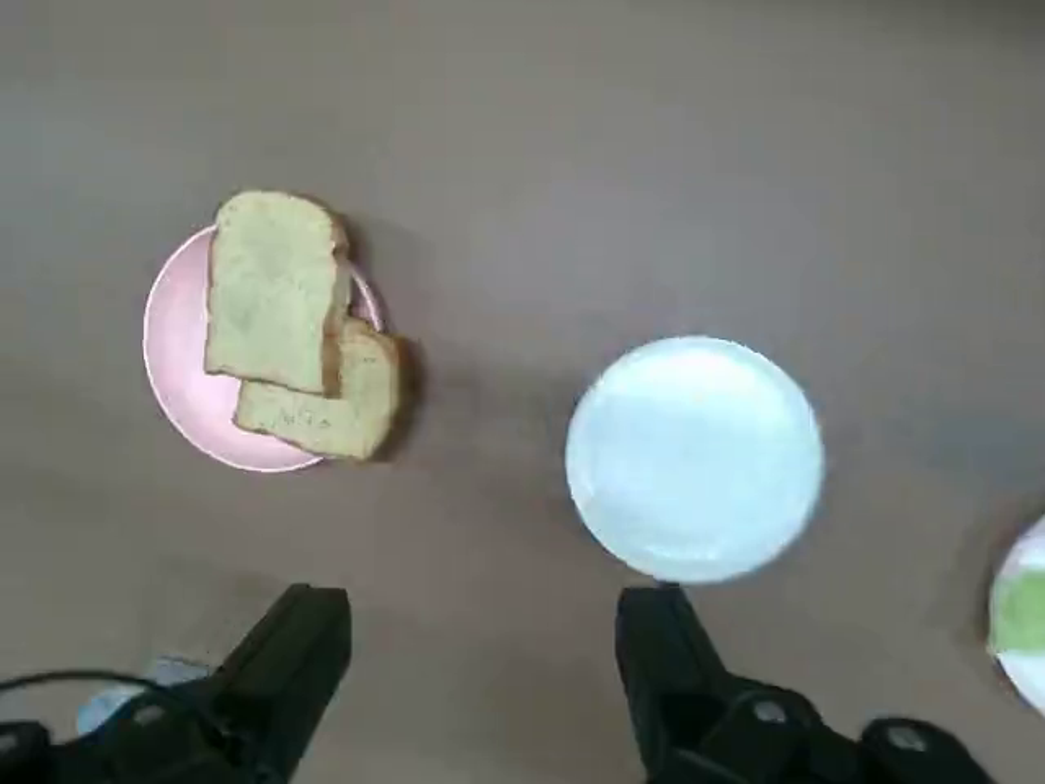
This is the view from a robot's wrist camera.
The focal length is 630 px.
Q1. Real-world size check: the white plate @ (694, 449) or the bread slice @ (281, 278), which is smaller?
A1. the bread slice

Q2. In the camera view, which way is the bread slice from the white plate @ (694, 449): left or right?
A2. left

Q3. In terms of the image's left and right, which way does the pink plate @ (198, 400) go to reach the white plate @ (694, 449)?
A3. right

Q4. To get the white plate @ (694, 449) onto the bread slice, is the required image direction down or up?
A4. up

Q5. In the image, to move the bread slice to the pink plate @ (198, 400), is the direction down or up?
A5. down

